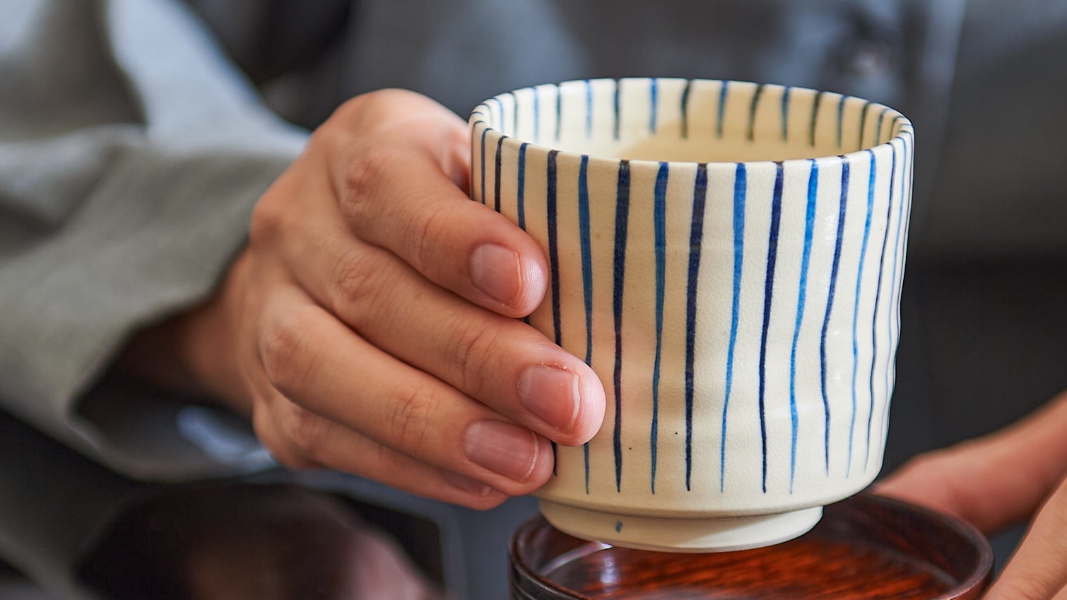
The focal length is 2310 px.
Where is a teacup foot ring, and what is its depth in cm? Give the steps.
Position in the image: (678, 529)
Endpoints: (545, 521), (808, 529)
Size in the image = √((808 − 545)² + (529 − 521)²) = 263 px
Real size ≈ 5.2 cm
Depth = focal length × real size ÷ size in the image = 2310 × 5.2 ÷ 263 = 45.7 cm
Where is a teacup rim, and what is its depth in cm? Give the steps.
Position in the image: (691, 165)
Endpoints: (470, 118), (911, 131)
Size in the image = √((911 − 470)² + (131 − 118)²) = 441 px
Real size ≈ 8.5 cm
Depth = focal length × real size ÷ size in the image = 2310 × 8.5 ÷ 441 = 44.5 cm
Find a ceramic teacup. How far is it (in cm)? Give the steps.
Position in the image: (708, 293)
Endpoints: (661, 77), (763, 543)
Size in the image = √((763 − 661)² + (543 − 77)²) = 477 px
Real size ≈ 9.0 cm
Depth = focal length × real size ÷ size in the image = 2310 × 9.0 ÷ 477 = 43.6 cm
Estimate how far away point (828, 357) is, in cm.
44.3
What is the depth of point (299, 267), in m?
0.521
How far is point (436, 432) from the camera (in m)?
0.473
